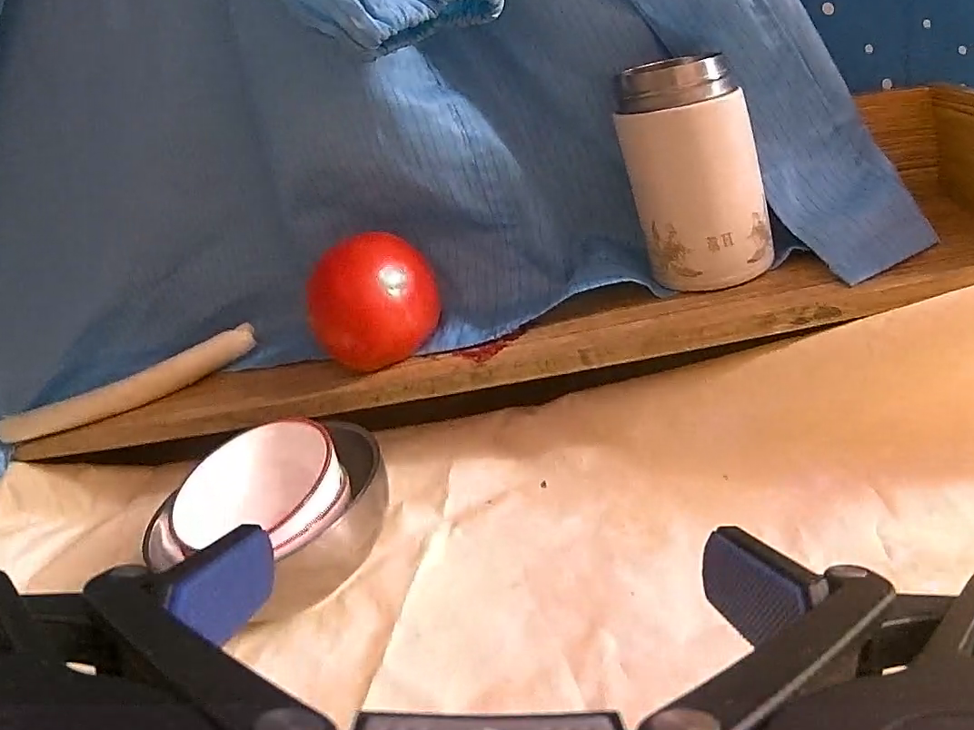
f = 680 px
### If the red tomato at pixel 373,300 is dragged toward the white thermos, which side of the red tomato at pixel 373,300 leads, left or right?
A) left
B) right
B

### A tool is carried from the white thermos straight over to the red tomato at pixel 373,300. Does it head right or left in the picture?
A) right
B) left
B

